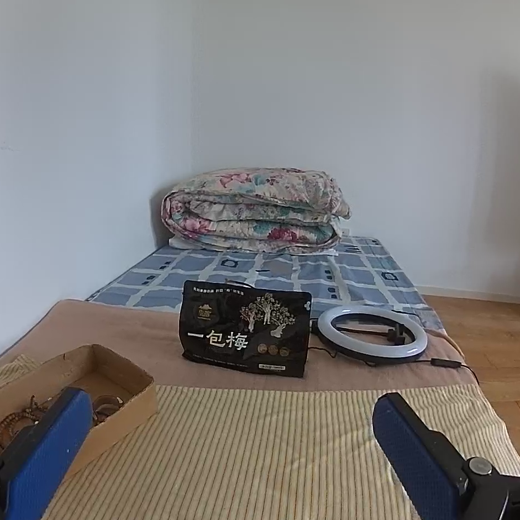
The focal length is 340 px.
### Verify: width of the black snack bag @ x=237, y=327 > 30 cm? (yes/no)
no

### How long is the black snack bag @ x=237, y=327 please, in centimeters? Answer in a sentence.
The object referred to as the black snack bag @ x=237, y=327 is roughly 23.6 cm long.

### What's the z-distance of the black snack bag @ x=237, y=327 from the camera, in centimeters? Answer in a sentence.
The black snack bag @ x=237, y=327 has a depth from the camera of 60.7 cm.

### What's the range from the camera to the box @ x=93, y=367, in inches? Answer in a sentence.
The distance from the camera to the box @ x=93, y=367 is 22.4 in.

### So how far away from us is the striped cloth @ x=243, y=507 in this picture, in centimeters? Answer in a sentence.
Seen from the camera, the striped cloth @ x=243, y=507 lies at a depth of 34.4 cm.

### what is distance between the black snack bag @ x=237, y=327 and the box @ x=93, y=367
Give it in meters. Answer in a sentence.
Measured point to point, the black snack bag @ x=237, y=327 and the box @ x=93, y=367 are 0.272 m apart.

